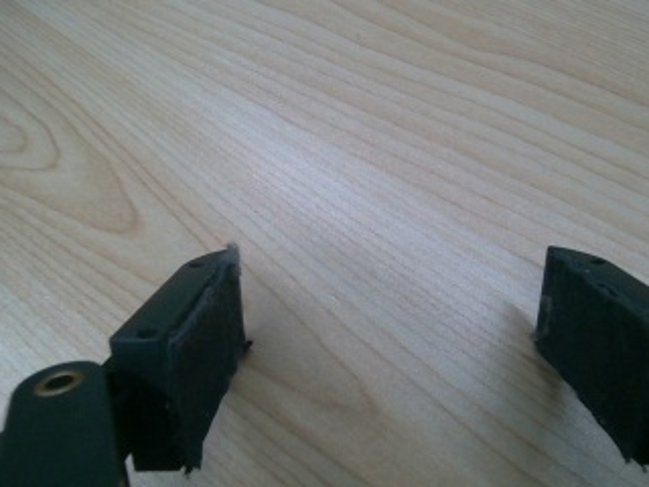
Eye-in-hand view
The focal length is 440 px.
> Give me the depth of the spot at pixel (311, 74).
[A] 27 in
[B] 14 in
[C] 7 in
C
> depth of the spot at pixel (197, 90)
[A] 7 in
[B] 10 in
A
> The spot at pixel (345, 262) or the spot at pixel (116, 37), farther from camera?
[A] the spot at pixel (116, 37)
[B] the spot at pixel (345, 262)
A
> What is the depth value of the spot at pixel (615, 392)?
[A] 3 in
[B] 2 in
A
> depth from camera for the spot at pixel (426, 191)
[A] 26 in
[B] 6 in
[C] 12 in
B
